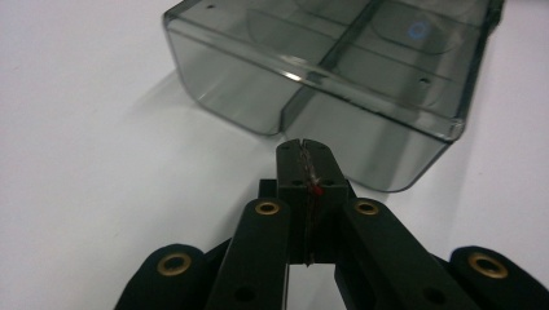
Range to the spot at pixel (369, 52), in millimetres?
181 mm
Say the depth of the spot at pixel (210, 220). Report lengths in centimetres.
11.7 cm
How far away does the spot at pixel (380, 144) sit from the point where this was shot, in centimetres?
10.4 cm
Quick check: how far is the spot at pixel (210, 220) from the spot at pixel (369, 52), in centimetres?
14.4 cm
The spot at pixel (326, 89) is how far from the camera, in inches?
3.9 in
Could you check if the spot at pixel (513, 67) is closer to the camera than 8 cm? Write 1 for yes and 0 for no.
0
